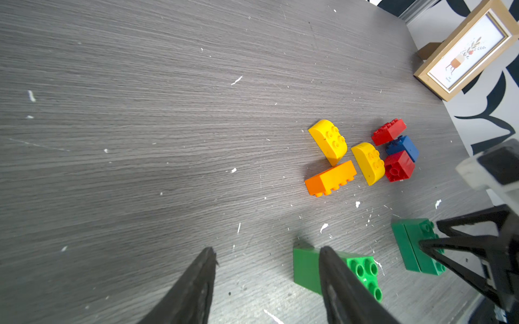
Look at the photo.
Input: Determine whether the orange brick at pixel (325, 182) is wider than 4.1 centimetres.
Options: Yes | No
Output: No
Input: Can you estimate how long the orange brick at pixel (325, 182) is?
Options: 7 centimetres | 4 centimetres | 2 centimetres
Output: 7 centimetres
